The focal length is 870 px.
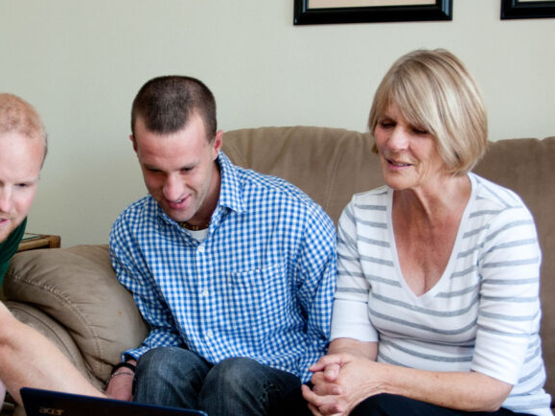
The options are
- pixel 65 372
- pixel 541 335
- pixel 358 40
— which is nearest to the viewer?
pixel 65 372

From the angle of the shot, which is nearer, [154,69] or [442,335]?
[442,335]

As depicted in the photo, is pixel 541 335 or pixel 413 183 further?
pixel 541 335

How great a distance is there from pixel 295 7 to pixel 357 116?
36 cm

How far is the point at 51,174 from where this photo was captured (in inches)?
112

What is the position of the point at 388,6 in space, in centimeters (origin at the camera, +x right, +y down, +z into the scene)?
(30, -55, 245)

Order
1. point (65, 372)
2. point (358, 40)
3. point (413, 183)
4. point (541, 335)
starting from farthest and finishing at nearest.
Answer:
1. point (358, 40)
2. point (541, 335)
3. point (413, 183)
4. point (65, 372)

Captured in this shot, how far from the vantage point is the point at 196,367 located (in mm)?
1837

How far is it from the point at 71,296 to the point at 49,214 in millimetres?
1070

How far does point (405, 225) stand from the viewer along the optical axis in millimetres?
1725

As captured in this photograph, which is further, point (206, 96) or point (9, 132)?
point (206, 96)

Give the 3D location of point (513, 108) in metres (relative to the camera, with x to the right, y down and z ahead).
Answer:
(0.62, -0.26, 2.39)

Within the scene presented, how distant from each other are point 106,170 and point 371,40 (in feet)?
3.05

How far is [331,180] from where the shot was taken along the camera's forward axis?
217cm

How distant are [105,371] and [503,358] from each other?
0.84m

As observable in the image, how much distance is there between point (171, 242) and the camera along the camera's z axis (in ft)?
6.33

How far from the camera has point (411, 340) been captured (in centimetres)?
171

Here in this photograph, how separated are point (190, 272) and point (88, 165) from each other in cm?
101

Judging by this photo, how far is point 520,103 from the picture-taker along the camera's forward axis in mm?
2378

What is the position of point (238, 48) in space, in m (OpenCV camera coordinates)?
(-0.12, -0.48, 2.61)

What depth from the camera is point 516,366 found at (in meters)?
1.55

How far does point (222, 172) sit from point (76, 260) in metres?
0.40

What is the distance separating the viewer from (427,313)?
1.65 meters
